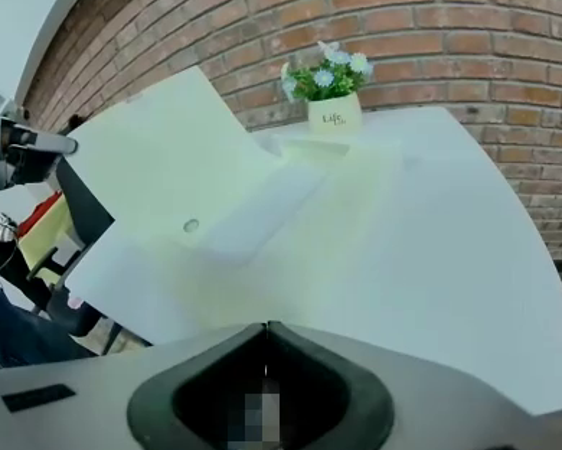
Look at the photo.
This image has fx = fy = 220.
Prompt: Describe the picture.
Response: A gripper's view of a white table with a large pale yellow folder-like item lying open and a small potted plant near a brick wall.

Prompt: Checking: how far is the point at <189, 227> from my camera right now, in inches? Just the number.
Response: 13.6

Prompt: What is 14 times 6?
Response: 14 times 6 is 84.

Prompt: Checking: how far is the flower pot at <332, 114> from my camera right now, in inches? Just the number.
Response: 17.1

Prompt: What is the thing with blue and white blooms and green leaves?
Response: It is a small flowering plant in a pot.

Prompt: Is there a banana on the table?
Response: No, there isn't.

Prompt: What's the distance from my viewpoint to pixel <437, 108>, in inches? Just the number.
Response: 17.2

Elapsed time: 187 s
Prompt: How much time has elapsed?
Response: 187 seconds have elapsed.

